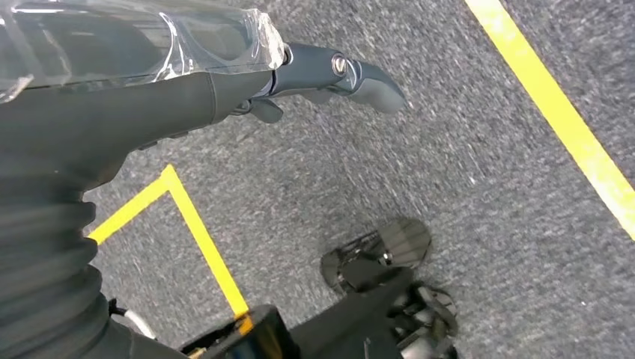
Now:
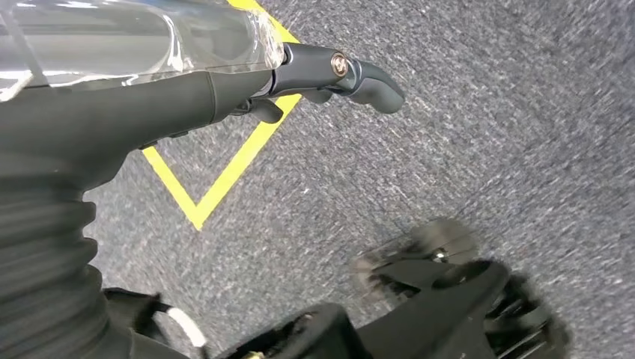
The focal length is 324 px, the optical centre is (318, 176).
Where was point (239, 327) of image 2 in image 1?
[193, 323]
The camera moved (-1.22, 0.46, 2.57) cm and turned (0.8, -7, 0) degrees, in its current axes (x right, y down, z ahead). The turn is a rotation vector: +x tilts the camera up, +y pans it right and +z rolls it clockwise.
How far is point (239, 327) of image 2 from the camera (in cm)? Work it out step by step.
In image 1: (193, 323)
Lens distortion: small
Without the rotation = (193, 323) rotated by (-0.8, 7, 0) degrees = (236, 323)
Shift in y = 323 − 327 = -4 px, too small to triangulate
Depth ≈ 45.9 cm
